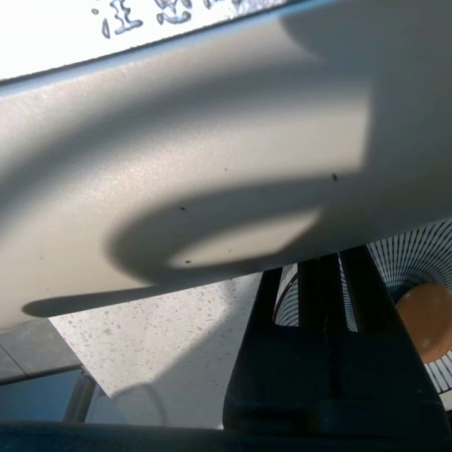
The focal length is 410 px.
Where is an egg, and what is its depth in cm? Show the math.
Location: (427, 306)
Opposite edges: (416, 286), (449, 350)
Span in pixels = sqrt((449 - 416)^2 + (350 - 286)^2) = 72 px
Real span ≈ 4.5 cm
Depth = focal length * real span / span in pixels = 410 * 4.5 / 72 = 25.6 cm
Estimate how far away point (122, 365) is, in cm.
30.9
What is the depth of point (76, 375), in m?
1.464
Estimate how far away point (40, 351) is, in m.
1.444
